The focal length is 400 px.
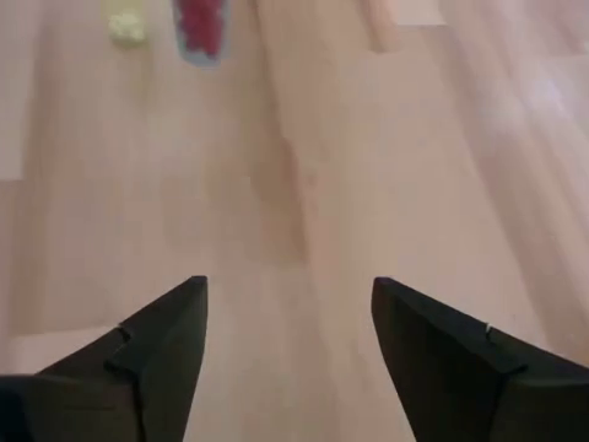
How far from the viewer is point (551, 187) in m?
0.249

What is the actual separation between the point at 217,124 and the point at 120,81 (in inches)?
2.52

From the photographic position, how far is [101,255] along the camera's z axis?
0.599 feet

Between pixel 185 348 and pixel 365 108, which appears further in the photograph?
pixel 365 108

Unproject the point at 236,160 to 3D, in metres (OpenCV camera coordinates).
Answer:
(-0.033, -0.033, 0.218)

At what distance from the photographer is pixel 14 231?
17.9 centimetres

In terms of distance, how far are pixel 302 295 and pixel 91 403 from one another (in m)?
0.154

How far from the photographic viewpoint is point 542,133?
26.6 cm

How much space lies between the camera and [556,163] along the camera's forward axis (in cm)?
25.7

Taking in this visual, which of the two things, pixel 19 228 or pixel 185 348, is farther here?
pixel 19 228

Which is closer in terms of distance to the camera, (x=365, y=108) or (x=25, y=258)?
(x=25, y=258)

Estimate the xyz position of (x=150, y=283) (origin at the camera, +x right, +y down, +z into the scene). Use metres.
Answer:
(-0.068, 0.029, 0.182)

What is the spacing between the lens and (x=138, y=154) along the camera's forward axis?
0.208m

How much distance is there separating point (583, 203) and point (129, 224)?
0.843 feet

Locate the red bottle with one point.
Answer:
(201,28)

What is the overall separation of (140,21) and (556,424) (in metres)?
0.268

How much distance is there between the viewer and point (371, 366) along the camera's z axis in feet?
0.610

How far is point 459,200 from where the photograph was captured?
233mm
